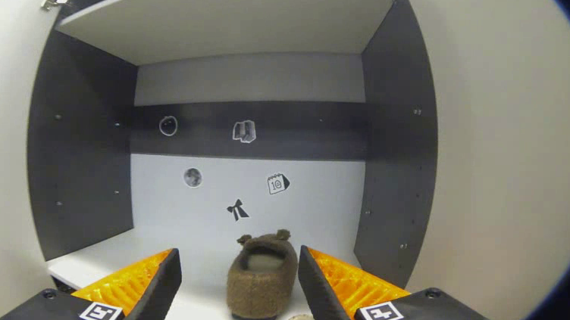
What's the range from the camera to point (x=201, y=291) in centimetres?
26.2

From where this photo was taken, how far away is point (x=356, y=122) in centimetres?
40.6

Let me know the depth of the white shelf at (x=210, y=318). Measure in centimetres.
20.9

